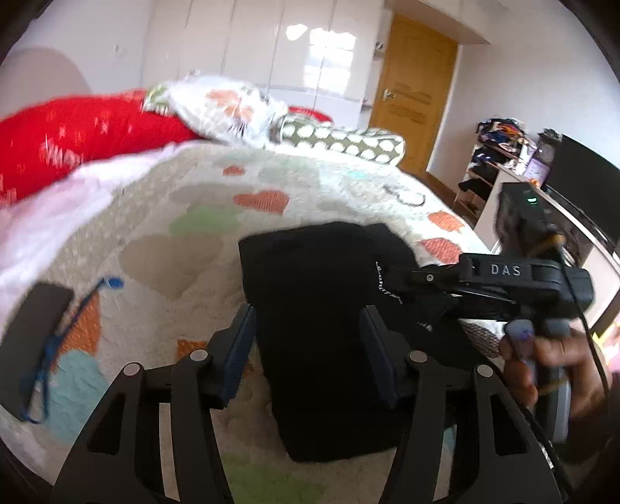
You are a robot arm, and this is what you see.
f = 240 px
Query: Along the optical axis, what's the offset from pixel (108, 310) to pixel (404, 220)? Roughly is fine.
Result: Something like 23 centimeters.
Query: Along the optical axis, what's the offset from pixel (302, 120) to pixel (275, 109)? Roughly is fine.
Result: Something like 16 centimeters.
Query: Along the optical axis, what's the offset from pixel (169, 193) to pixel (436, 142)? Roughly is fine.
Result: Something like 237 centimeters.
Query: Find the distance between pixel (275, 109) and pixel (436, 142). Roughly is fine.
Result: Approximately 290 centimeters.
